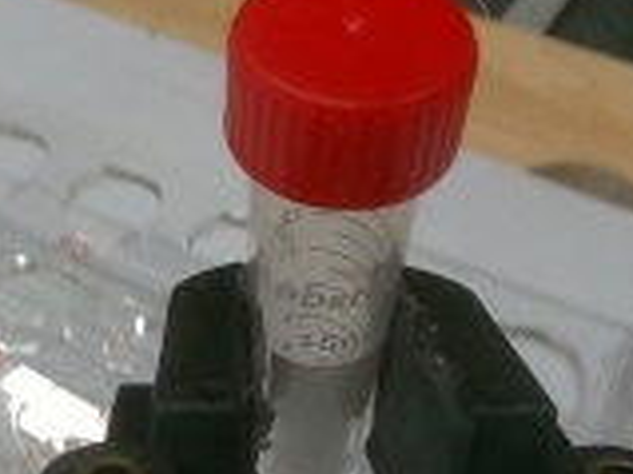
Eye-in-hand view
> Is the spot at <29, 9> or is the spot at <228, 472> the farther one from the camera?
the spot at <29, 9>
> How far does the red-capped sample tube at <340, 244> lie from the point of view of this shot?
about 68 millimeters
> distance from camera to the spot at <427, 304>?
about 86 millimeters
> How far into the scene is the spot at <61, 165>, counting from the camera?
about 152 millimeters
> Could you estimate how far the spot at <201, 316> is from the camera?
about 84 millimeters
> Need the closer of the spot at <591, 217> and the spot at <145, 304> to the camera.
the spot at <145, 304>
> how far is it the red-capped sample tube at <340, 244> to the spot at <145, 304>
about 72 millimeters
